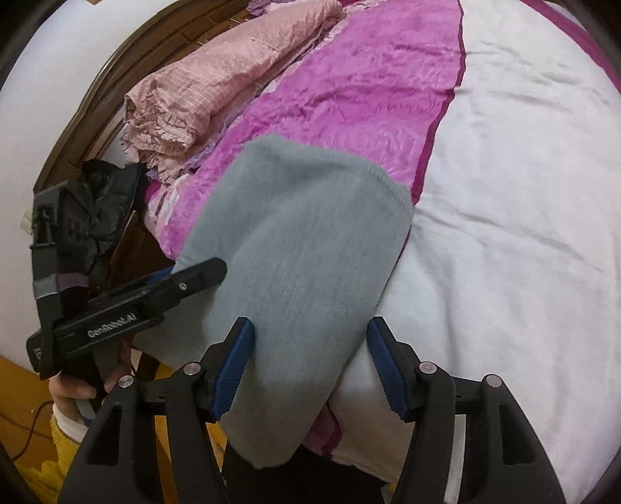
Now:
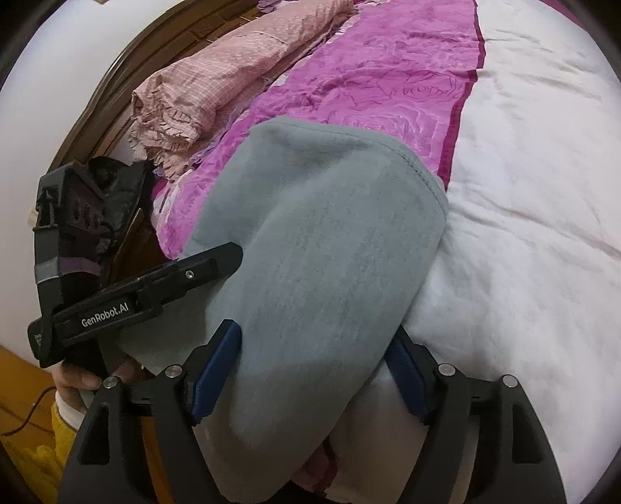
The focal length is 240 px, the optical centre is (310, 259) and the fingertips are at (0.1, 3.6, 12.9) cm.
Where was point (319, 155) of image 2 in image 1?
[304, 172]
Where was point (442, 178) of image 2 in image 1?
[416, 190]
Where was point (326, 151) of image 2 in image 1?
[311, 169]
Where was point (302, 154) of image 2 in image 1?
[290, 170]
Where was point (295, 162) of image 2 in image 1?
[284, 176]
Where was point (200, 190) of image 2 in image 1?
[201, 195]
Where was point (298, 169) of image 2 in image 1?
[286, 183]
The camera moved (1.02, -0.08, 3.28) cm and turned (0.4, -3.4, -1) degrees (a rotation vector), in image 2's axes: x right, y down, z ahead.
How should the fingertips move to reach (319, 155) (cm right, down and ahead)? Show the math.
In image 1: (304, 172)
Lens distortion: too large to triangulate
Estimated depth ≈ 11.5 cm
Right of the camera ≈ 0.5 cm
Down from the camera ≈ -5.4 cm
From the fingertips = (right, down, depth) − fingertips = (0.5, -5.4, 11.5) − (0.1, 3.6, 12.9) = (0.4, -9.0, -1.4) cm
Would closing now pinch that exact spot? no
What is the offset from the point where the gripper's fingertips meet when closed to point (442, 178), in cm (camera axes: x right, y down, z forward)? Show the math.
In image 1: (416, 190)
Lens distortion: too large to triangulate
Estimated depth ≈ 10.9 cm
Right of the camera ≈ 7.1 cm
Down from the camera ≈ -4.3 cm
From the fingertips = (right, down, depth) − fingertips = (7.1, -4.3, 10.9) − (0.1, 3.6, 12.9) = (7.0, -7.9, -2.0) cm
Would closing now pinch that exact spot? no
